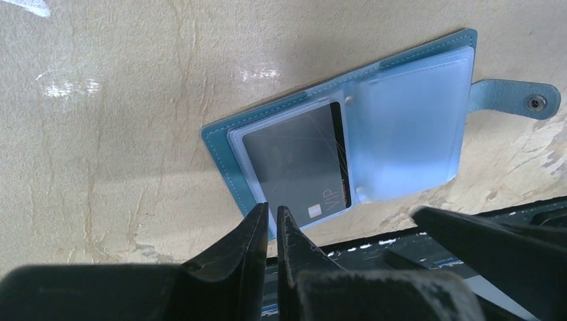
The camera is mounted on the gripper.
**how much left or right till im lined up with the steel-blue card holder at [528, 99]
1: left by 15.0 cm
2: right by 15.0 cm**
2

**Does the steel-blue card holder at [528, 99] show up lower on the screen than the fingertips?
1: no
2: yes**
1

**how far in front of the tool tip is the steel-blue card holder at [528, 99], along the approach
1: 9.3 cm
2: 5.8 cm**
2

